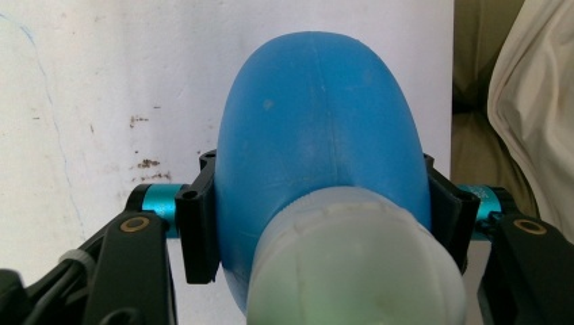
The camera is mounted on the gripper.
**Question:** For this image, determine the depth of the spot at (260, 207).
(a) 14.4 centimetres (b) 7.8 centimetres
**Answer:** b

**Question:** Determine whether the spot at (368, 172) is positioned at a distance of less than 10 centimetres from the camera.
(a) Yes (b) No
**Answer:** a

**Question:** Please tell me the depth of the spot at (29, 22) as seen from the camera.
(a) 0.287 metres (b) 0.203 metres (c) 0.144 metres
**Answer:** b

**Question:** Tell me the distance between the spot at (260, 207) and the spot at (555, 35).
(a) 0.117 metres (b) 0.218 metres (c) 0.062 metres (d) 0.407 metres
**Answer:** d

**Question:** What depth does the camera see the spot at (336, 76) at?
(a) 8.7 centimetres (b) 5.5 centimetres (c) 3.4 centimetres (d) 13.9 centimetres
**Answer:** a

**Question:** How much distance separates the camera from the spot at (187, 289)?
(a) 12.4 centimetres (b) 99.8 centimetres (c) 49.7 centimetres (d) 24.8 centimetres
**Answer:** d

